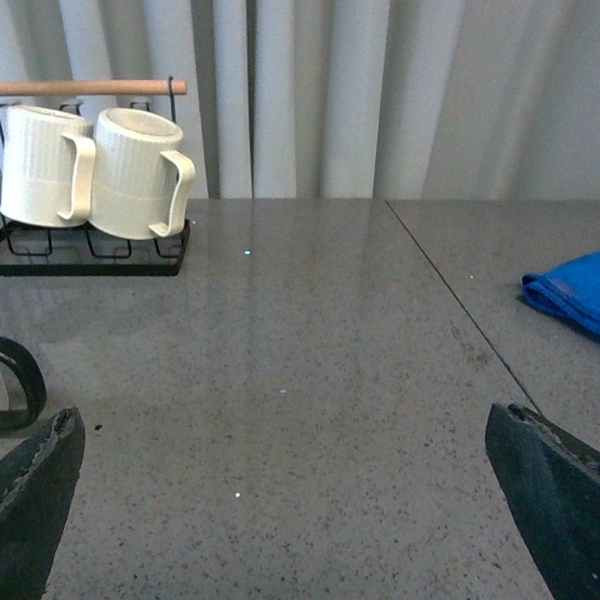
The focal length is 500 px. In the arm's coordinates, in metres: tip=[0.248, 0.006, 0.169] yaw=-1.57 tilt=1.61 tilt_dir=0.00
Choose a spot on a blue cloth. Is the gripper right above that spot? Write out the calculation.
Blue cloth: at (585, 291)
Where the gripper would land: below the image
Error right in the image ≈ 0.279 m
Error up in the image ≈ 0.283 m
Image right, in the arm's axes = (cos(yaw), sin(yaw)) = (cos(-1.57), sin(-1.57)) = (0.001, -1.000)
Image up, in the arm's axes = (-sin(yaw), cos(yaw)) = (1.000, 0.001)
Move = error right × image right + error up × image up = 0.279 × (0.001, -1.000) + 0.283 × (1.000, 0.001) = (0.283, -0.279) m
Goal = tip + move = (0.248, 0.006) + (0.283, -0.279) = (0.531, -0.273) m
Distance to move = √(0.283² + (-0.279)²) = 0.397 m
Lined up (within 0.02 m)? 0.397 ≥ 0.02, so no
